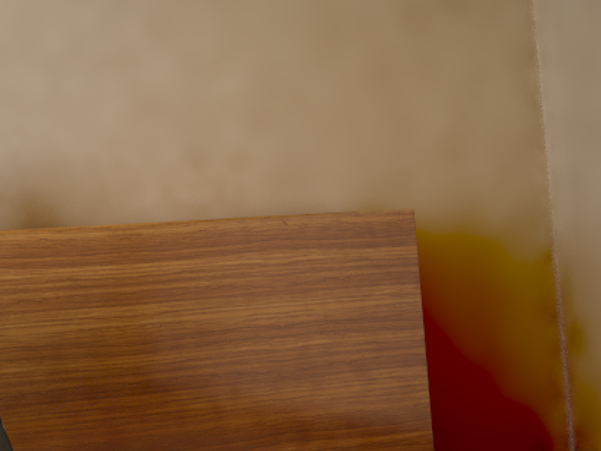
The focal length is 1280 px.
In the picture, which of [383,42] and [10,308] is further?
[383,42]

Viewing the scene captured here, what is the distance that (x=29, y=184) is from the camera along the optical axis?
3.53m

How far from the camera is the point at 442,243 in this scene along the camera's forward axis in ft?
13.5

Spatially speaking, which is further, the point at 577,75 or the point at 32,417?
the point at 577,75

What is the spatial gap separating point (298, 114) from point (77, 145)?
71cm

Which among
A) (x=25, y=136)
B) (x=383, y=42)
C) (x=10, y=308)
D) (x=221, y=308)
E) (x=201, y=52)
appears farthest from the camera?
(x=383, y=42)

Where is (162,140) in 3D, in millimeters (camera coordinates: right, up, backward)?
(-405, 248, -3714)

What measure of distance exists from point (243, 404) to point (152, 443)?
10.4 inches

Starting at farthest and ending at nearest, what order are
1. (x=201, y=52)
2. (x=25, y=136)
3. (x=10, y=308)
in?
(x=201, y=52) > (x=25, y=136) > (x=10, y=308)

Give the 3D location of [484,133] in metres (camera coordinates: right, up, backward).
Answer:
(0.59, 0.30, -4.21)

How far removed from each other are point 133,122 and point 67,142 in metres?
0.21

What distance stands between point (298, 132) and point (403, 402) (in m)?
0.91

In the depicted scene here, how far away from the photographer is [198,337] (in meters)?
3.25

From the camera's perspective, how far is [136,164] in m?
3.67

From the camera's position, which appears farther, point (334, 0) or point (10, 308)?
point (334, 0)

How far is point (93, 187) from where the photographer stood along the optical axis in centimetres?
361

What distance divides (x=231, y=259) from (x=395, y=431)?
25.9 inches

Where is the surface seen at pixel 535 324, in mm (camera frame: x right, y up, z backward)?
(756, -319, -4245)

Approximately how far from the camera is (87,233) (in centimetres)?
314

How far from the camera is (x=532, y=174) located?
4.28m

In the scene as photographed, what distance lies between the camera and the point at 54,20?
359 centimetres

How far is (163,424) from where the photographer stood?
3.20 m

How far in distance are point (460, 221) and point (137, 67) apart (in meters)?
1.17
